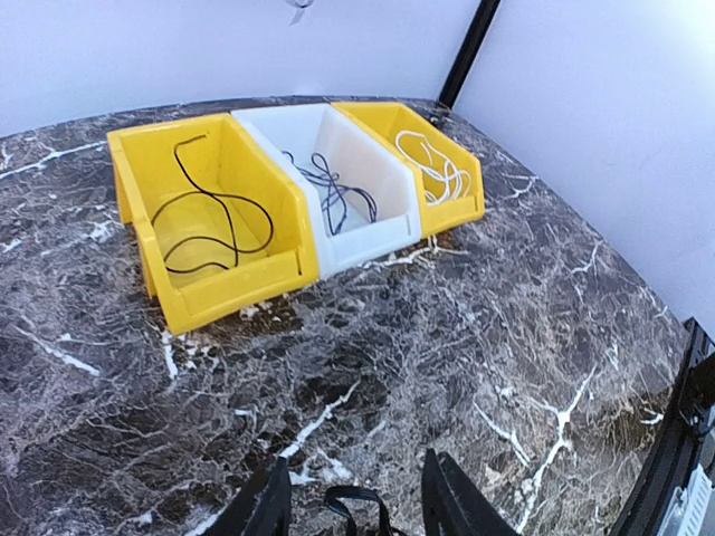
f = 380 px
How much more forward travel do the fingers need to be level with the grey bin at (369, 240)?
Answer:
24.3 centimetres
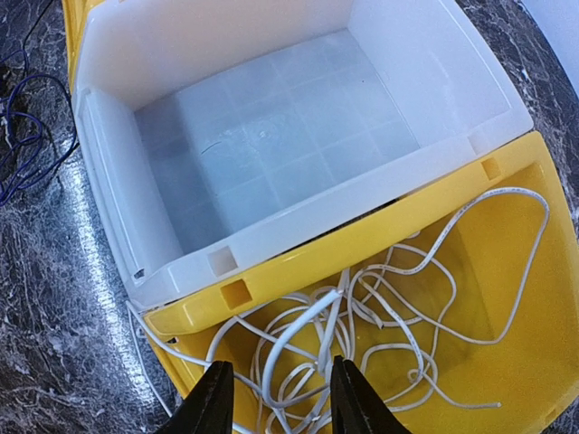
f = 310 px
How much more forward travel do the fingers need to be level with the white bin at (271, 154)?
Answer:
10.0 centimetres
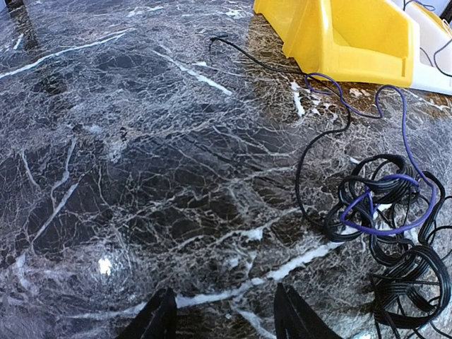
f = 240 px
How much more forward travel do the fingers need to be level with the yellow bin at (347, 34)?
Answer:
22.1 centimetres
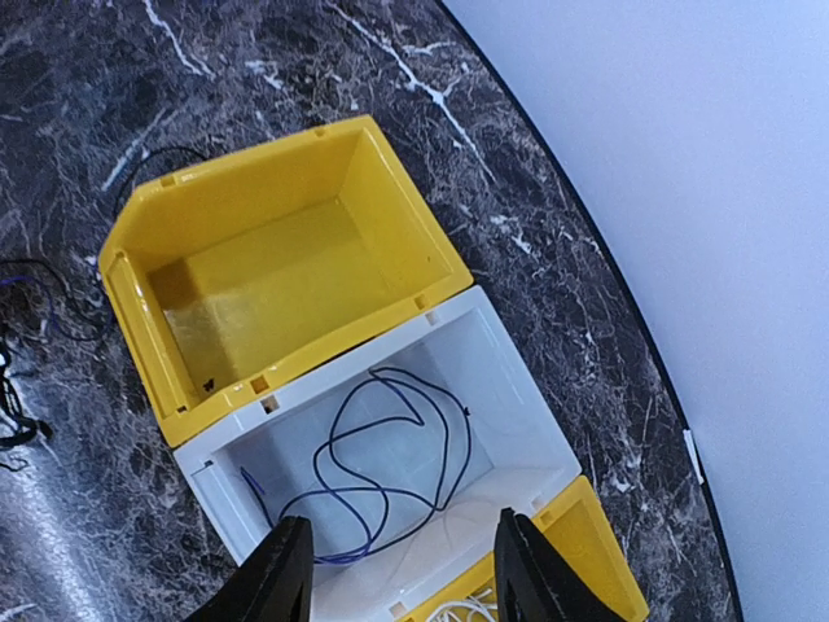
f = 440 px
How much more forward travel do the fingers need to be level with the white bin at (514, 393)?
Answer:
12.9 centimetres
